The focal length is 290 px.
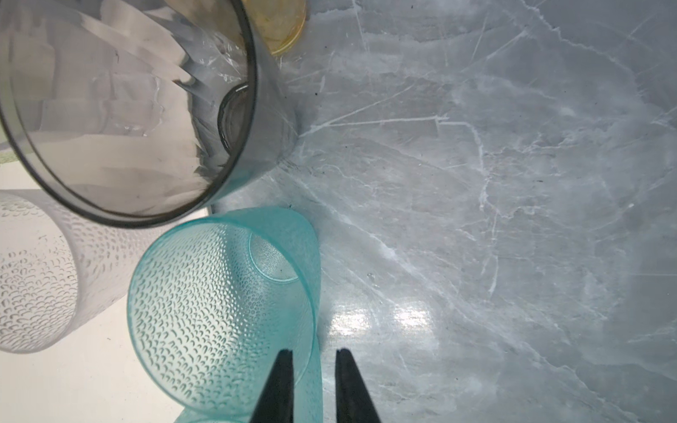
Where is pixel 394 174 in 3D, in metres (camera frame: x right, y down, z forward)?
(0.041, -0.026, 0.217)

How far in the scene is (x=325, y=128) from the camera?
0.21 m

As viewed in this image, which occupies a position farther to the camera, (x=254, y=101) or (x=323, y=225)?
(x=323, y=225)

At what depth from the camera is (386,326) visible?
23.2cm

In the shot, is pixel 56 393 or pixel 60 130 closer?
pixel 60 130

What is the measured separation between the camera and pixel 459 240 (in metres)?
0.22

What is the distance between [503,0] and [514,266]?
17.6 centimetres

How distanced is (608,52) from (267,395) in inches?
10.94

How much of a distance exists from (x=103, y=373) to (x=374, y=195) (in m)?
0.28

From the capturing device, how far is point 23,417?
25.2 centimetres

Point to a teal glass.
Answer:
[208, 307]

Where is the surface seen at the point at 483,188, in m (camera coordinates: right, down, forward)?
(0.105, -0.016, 0.216)

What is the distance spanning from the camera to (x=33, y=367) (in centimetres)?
24.6

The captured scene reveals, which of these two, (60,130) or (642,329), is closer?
(60,130)

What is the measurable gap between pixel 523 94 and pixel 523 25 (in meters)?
0.04

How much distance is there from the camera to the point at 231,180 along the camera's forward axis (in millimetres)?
85

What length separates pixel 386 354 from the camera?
23.5 cm

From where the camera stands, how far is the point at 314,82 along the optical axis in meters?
0.21
